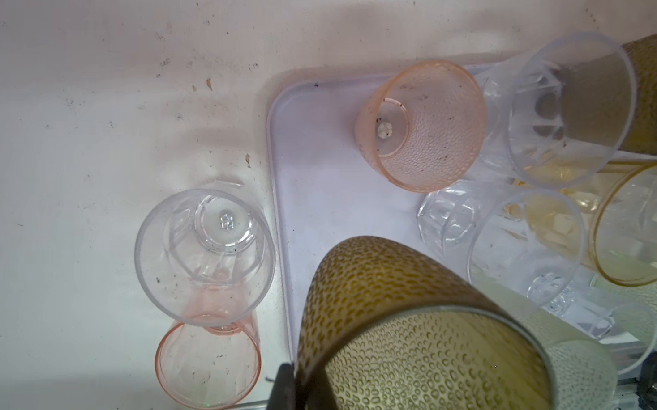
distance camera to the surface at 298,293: 28.5 cm
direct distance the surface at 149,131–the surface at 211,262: 11.5 cm
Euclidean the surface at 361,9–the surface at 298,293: 23.4 cm
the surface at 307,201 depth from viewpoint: 26.7 cm
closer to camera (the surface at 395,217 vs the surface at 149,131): the surface at 149,131
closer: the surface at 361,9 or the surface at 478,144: the surface at 478,144
